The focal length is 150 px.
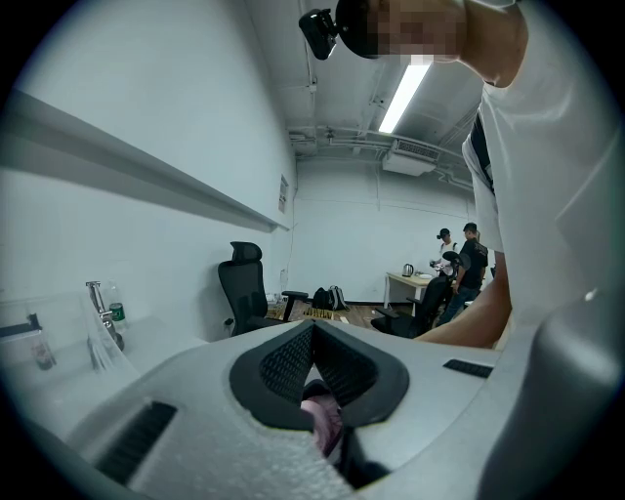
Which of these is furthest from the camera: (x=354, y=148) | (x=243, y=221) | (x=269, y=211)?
(x=354, y=148)

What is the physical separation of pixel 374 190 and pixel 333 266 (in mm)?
1560

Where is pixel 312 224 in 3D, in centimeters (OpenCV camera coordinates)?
(4.1, -43.9, 254.7)

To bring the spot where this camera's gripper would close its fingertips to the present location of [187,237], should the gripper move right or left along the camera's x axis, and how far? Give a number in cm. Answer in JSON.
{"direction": "left", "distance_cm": 74.3}

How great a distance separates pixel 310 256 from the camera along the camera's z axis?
8.405 ft

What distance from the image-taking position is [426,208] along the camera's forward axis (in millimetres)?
2421

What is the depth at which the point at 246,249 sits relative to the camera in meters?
1.055

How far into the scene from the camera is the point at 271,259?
209.1 centimetres

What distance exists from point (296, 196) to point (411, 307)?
9.739 ft

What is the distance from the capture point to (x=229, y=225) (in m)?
1.146

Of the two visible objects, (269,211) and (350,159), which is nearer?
(269,211)

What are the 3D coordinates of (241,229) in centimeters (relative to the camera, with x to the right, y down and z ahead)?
(-65.7, -19.4, 133.4)

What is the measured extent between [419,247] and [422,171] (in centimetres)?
139.6

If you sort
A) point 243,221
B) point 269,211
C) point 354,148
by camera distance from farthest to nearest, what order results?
point 354,148 → point 269,211 → point 243,221

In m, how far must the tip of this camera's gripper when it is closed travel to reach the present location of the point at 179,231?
0.946

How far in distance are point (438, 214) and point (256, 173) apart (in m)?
3.302

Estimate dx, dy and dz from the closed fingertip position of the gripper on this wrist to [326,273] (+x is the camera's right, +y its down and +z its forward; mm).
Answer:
(273, 380, 2454)

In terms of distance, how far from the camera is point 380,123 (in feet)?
4.485

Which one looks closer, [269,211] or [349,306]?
[269,211]

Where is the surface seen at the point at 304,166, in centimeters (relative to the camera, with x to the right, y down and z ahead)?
(-11.8, -152.9, 252.3)

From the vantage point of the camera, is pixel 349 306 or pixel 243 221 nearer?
pixel 243 221

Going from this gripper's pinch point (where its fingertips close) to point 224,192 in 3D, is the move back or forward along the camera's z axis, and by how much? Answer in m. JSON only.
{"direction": "forward", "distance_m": 0.722}

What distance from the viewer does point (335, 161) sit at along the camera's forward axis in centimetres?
248.6

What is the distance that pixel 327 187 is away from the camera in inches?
99.09

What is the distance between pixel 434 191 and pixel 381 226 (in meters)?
1.458

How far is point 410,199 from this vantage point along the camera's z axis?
243.6 centimetres

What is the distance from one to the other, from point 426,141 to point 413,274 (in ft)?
7.772
